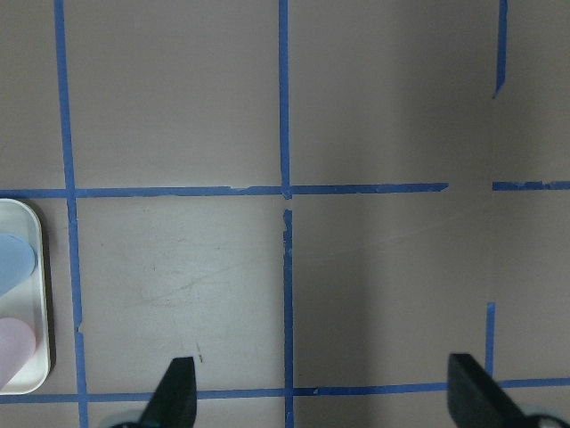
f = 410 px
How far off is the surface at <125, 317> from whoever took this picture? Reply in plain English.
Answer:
I'd say 47.5cm.
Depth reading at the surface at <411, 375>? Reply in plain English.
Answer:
The depth is 49.4cm.
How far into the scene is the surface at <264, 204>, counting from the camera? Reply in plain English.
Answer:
The surface at <264, 204> sits about 46.8cm away.
